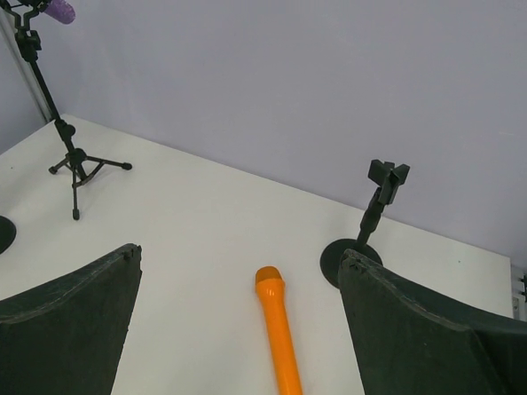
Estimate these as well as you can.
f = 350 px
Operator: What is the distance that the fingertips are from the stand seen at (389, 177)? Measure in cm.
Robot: 35.3 cm
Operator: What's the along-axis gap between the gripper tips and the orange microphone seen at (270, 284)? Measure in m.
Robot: 0.180 m
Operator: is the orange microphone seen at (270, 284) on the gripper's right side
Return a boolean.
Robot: True
